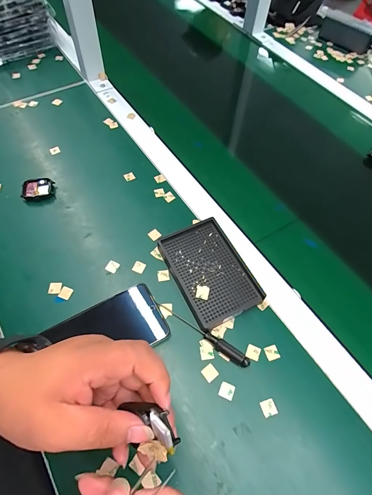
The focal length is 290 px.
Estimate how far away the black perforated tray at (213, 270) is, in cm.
38.9
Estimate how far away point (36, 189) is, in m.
0.448
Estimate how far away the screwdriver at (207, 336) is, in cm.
35.0
